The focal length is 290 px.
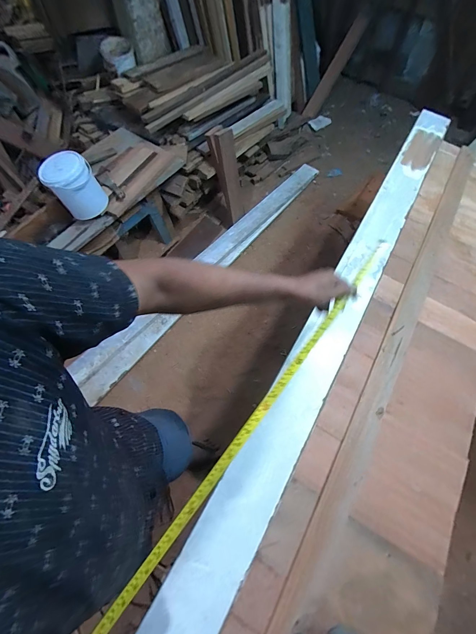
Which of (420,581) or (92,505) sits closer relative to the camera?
(92,505)

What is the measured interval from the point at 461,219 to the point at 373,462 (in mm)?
946

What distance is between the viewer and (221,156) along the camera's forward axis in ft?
5.391

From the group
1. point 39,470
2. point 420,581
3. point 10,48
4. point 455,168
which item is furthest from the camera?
point 10,48

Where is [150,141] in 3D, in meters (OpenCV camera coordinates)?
(-0.502, -1.006, 1.656)

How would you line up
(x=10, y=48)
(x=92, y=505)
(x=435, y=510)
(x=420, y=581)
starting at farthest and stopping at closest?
1. (x=10, y=48)
2. (x=435, y=510)
3. (x=420, y=581)
4. (x=92, y=505)

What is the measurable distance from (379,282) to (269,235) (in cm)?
117.2

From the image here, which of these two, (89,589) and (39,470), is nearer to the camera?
(39,470)

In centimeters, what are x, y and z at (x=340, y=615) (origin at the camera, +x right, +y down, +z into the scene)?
(19.9, 58.1, 56.3)

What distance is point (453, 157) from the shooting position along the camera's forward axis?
1.208m

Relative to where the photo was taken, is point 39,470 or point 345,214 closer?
point 39,470

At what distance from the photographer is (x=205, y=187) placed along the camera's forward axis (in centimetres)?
176.5

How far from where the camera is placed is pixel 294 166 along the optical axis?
2248 millimetres

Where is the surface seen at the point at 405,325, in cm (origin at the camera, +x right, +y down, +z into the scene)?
(48.3, 2.4, 83.6)

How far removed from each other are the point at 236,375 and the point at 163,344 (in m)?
0.437

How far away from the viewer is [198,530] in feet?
1.864

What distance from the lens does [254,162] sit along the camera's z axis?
214.9 centimetres

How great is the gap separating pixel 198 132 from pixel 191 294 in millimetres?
1607

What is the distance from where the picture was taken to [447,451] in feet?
2.259

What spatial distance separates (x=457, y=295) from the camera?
0.898 meters

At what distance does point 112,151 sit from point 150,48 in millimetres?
958

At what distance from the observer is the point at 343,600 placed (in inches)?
22.73

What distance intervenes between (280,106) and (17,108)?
5.340 ft
